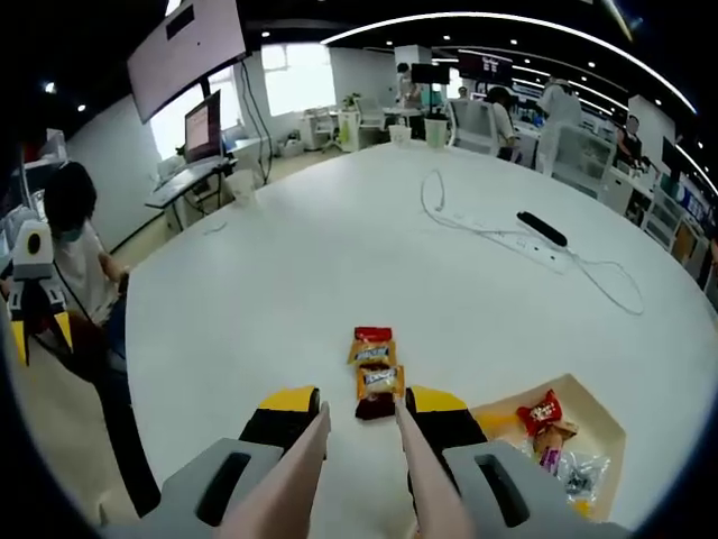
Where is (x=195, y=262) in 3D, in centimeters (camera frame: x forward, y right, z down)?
(37.2, -31.9, -2.8)

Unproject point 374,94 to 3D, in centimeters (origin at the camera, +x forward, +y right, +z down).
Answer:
(445.1, 27.6, -436.1)

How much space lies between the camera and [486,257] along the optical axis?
1.025ft

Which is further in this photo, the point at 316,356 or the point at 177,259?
the point at 177,259

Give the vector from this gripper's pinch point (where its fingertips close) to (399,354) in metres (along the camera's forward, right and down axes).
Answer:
(0.092, 0.025, 0.020)

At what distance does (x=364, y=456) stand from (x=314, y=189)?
1.796 ft

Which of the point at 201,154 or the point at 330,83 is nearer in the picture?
the point at 201,154

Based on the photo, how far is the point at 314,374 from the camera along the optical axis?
0.691 feet

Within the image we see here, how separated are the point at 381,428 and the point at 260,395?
0.118 meters

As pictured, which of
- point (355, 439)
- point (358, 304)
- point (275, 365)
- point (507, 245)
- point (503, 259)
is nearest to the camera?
point (355, 439)

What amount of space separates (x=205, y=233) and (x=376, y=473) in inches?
21.72

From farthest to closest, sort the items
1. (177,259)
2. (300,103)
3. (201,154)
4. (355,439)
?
(300,103), (201,154), (177,259), (355,439)

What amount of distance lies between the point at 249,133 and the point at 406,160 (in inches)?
164.97

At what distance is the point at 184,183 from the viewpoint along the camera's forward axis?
51.3cm

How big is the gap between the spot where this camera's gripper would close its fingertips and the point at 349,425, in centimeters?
8.6

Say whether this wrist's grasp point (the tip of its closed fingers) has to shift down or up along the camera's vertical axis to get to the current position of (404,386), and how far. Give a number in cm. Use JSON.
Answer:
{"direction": "down", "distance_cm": 3.8}

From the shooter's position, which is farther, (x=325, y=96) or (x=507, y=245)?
(x=325, y=96)

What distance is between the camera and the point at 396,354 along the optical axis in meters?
0.221

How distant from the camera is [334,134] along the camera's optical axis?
142.60 inches

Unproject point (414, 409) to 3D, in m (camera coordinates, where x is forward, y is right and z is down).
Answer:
(0.082, 0.020, 0.052)

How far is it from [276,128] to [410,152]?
13.837 feet

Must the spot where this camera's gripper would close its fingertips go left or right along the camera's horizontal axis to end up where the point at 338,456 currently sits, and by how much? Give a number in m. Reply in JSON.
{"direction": "left", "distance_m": 0.031}

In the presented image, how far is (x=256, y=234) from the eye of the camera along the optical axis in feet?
1.364

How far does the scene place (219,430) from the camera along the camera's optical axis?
0.536 feet

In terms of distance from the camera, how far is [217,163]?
1.828 feet

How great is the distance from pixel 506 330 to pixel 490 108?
1.866m

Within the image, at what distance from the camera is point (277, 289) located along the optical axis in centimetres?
30.1
